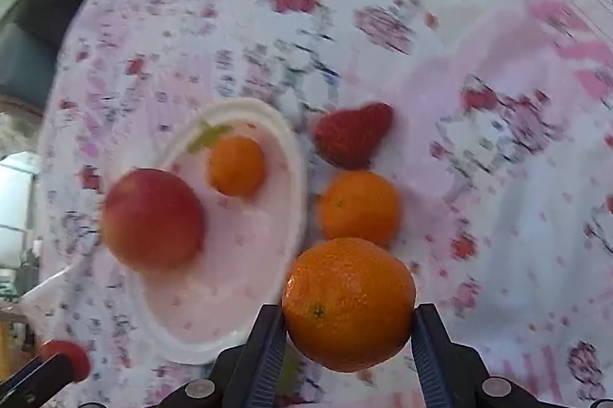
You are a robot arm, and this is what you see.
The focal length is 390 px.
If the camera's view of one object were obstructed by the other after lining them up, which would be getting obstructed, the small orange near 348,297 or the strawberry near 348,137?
The strawberry

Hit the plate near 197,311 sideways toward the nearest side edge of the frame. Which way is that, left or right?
Left

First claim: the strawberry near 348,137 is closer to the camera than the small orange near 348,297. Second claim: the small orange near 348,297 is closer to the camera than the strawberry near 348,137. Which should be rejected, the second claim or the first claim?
The first claim

